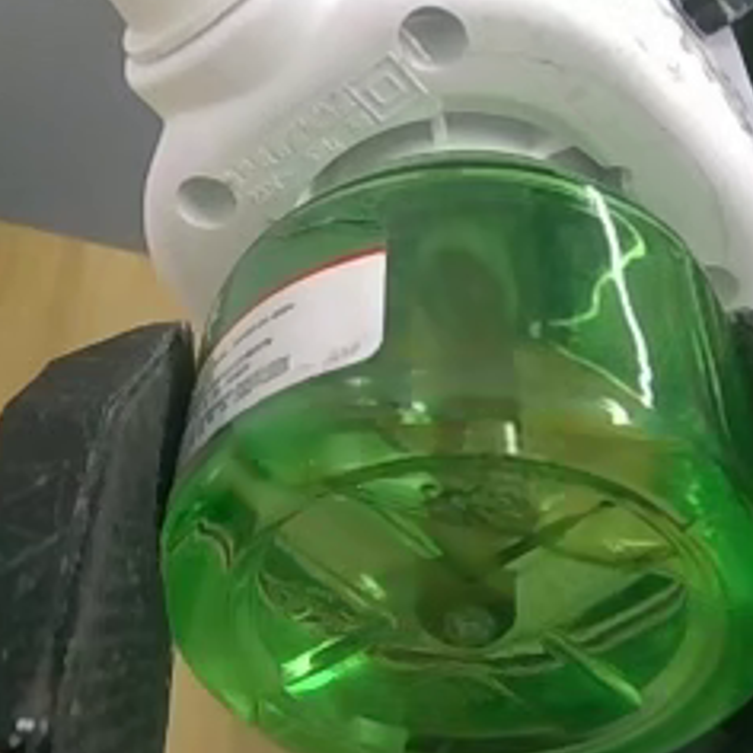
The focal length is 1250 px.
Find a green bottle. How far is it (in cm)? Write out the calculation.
Pixel: (470, 544)
Endpoints: (164, 557), (745, 407)
Size in pixels = √((745 - 164)² + (557 - 407)²) = 600 px
True size ≈ 4.2 cm
Depth = focal length · true size / size in pixels = 1250 · 4.2 / 600 = 8.8 cm
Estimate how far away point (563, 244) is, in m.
0.09
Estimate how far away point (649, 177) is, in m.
0.11
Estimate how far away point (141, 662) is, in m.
0.08
